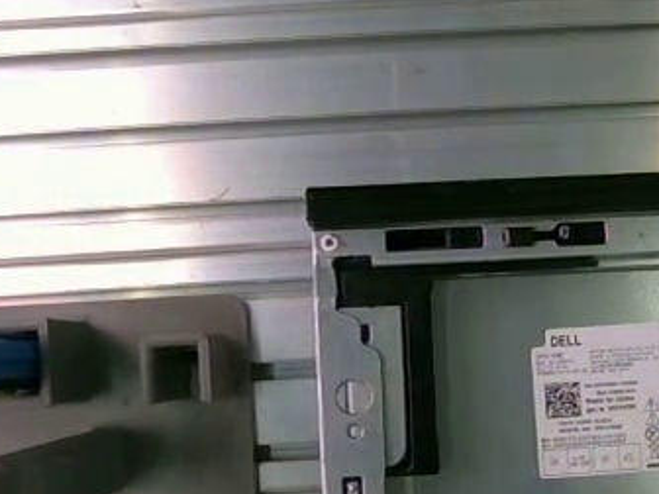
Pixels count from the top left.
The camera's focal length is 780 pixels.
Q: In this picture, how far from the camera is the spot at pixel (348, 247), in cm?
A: approximately 21.4 centimetres
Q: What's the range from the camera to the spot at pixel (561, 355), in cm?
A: approximately 21.5 centimetres
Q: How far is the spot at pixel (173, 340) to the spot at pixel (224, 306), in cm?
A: approximately 4.6 centimetres
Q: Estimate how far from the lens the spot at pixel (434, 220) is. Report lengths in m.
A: approximately 0.213 metres
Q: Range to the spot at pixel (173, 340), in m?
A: approximately 0.340 metres
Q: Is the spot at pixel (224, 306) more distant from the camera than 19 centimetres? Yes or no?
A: yes
